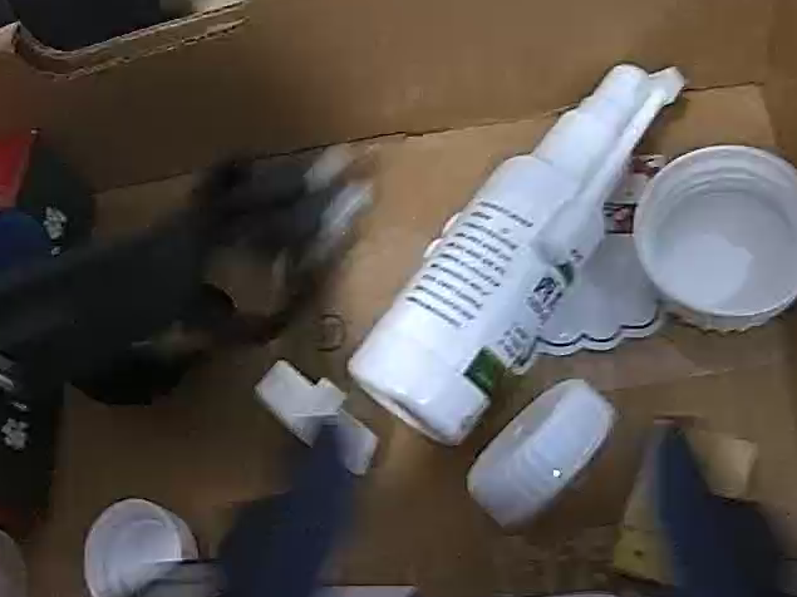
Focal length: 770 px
Measured along its longest side, the white lid @ (559, 434) is about 0.032 m.
The real width of the white lid @ (559, 434) is roughly 0.017 m.
